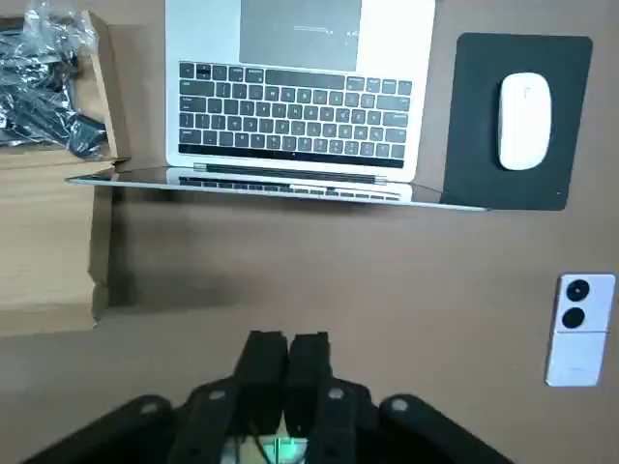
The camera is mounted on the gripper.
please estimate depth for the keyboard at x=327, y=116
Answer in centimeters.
It's roughly 44.5 cm from the lens.
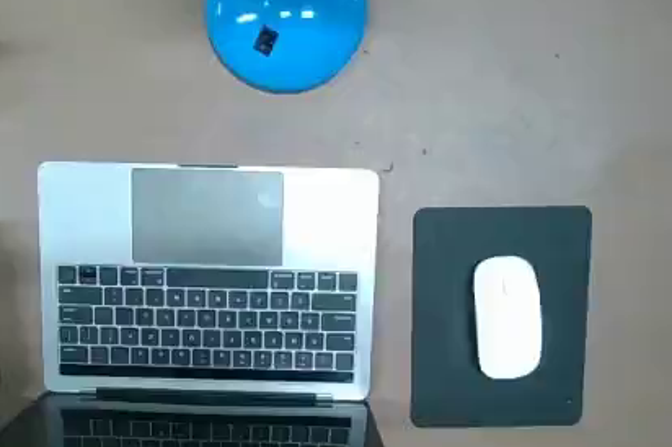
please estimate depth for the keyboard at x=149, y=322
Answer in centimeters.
It's roughly 58.1 cm from the lens.
